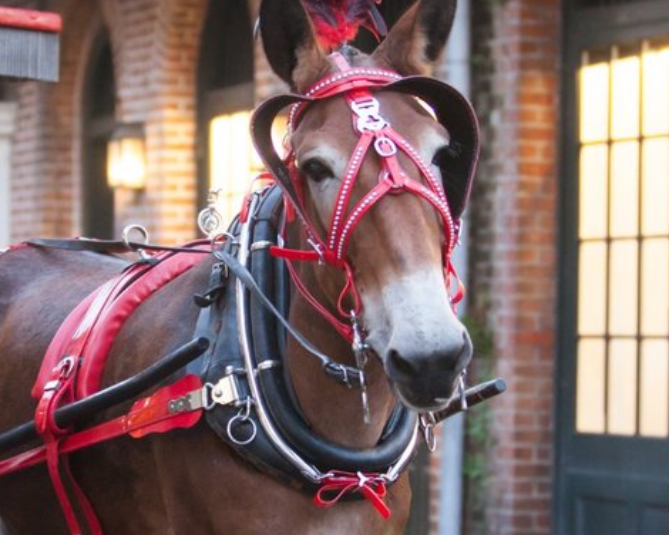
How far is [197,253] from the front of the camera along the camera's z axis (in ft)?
19.4

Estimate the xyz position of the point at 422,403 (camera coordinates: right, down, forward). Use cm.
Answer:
(17, 27, 444)

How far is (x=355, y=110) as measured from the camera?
4785mm

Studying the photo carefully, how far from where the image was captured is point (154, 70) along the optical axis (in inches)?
629

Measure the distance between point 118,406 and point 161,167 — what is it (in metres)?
10.5

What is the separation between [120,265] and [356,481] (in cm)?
207

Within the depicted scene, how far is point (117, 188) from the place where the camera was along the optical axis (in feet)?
54.0

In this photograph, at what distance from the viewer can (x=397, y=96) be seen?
4.89m

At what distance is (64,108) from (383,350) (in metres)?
13.8

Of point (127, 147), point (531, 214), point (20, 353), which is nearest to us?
point (20, 353)

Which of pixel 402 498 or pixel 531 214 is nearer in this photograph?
pixel 402 498

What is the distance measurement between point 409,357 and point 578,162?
7.81m

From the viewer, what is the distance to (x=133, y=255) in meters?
7.47

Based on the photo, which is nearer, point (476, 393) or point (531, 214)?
point (476, 393)

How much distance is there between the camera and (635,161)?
11.7 metres

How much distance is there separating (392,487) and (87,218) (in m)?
13.0

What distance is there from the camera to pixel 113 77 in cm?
1781

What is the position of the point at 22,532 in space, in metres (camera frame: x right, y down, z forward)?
(-0.87, 0.74, 6.25)

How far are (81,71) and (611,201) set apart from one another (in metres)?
7.11

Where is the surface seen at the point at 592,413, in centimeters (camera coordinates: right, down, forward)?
(136, 77, 1196)

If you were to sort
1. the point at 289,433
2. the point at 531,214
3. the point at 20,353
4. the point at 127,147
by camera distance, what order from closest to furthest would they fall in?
the point at 289,433 → the point at 20,353 → the point at 531,214 → the point at 127,147

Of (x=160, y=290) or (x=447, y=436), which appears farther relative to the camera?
(x=447, y=436)

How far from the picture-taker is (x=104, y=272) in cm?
666
